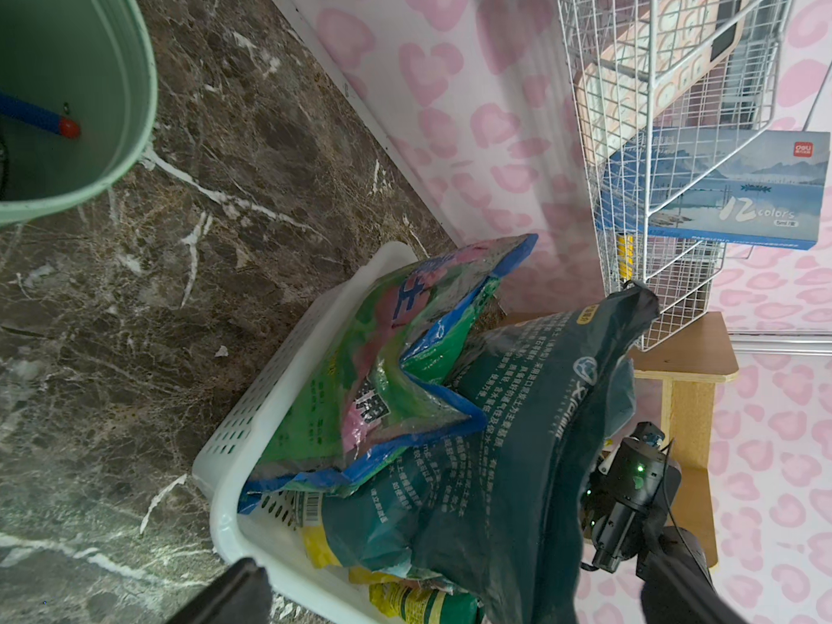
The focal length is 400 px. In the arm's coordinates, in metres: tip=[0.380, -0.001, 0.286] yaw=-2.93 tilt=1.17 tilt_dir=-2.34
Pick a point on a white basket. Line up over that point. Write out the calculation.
White basket: at (274, 395)
Where the gripper would land: (23, 470)
Error right in the picture ~ 0.078 m
Error up in the picture ~ 0.038 m
Picture right, in the arm's axes = (cos(yaw), sin(yaw)) = (cos(-2.93), sin(-2.93)) = (-0.978, -0.210)
Picture up, in the arm's axes = (-sin(yaw), cos(yaw)) = (0.210, -0.978)
Move = error right * picture right + error up * picture up = 0.078 * (-0.978, -0.210) + 0.038 * (0.210, -0.978) = (-0.068, -0.054) m
Target = tip + move = (0.380, -0.001) + (-0.068, -0.054) = (0.312, -0.055) m
Length of the move = sqrt((-0.068)**2 + (-0.054)**2) = 0.087 m
Already lined up (within 0.02 m)? 0.087 >= 0.02, so no
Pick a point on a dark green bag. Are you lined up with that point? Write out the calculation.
Dark green bag: at (467, 510)
Where the gripper would land: (23, 470)
Error right in the picture ~ 0.126 m
Error up in the picture ~ -0.026 m
Picture right, in the arm's axes = (cos(yaw), sin(yaw)) = (cos(-2.93), sin(-2.93)) = (-0.978, -0.210)
Picture up, in the arm's axes = (-sin(yaw), cos(yaw)) = (0.210, -0.978)
Move = error right * picture right + error up * picture up = 0.126 * (-0.978, -0.210) + (-0.026) * (0.210, -0.978) = (-0.129, -0.001) m
Target = tip + move = (0.380, -0.001) + (-0.129, -0.001) = (0.251, -0.002) m
Length of the move = sqrt((-0.129)**2 + (-0.001)**2) = 0.129 m
Lined up (within 0.02 m)? 0.129 >= 0.02, so no
